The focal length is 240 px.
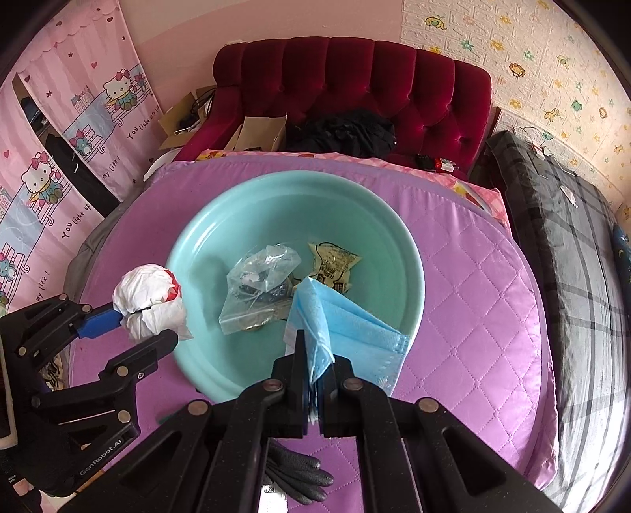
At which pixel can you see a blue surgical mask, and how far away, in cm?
(343, 328), 13.6 cm

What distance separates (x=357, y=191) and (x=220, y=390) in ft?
0.818

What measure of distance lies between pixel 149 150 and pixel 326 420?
1665mm

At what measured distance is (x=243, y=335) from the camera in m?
0.292

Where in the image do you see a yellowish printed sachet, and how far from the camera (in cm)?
(333, 264), 29.7 cm

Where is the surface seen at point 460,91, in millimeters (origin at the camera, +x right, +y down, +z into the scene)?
(611, -744, 636)

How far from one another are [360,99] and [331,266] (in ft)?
2.909

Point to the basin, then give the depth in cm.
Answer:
(221, 221), 28.4 cm

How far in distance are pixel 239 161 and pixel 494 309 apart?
1.675 ft

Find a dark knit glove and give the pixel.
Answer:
(300, 474)

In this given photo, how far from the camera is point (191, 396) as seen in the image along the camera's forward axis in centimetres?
26.6

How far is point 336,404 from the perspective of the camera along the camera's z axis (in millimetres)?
75

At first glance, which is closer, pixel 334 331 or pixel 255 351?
pixel 334 331

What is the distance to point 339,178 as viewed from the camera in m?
0.270

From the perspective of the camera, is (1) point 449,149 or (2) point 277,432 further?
(1) point 449,149

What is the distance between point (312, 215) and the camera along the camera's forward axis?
30.9cm

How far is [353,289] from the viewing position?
302 mm

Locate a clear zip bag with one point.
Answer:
[256, 288]

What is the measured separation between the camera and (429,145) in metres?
0.869

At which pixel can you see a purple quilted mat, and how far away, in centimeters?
(473,292), 28.7 centimeters

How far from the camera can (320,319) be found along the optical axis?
12.1 centimetres

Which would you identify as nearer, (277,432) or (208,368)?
(277,432)

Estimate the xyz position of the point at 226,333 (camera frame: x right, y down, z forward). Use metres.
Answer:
(-0.096, 0.068, 0.260)
